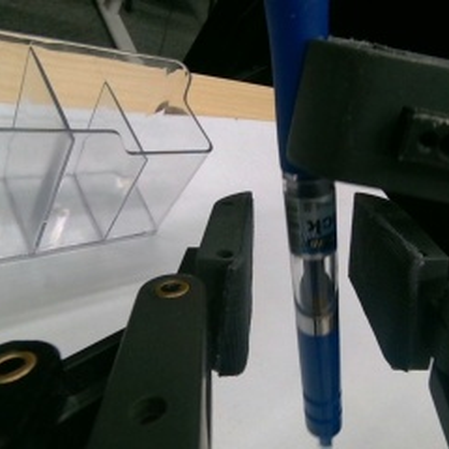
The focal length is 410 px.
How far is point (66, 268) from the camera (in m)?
0.239
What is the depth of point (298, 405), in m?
0.273
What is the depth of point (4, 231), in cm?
20.0
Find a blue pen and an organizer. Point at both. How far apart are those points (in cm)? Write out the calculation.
Blue pen: pixel (315, 324), depth: about 9.7 cm
Organizer: pixel (64, 144), depth: about 17.0 cm
Offset across the image: about 11.4 cm
Depth offset = 17.0 - 9.7 = 7.3 cm
Straight-line distance = sqrt(offset across the image^2 + depth offset^2) = sqrt(11.4^2 + 7.3^2) = 13.5 cm
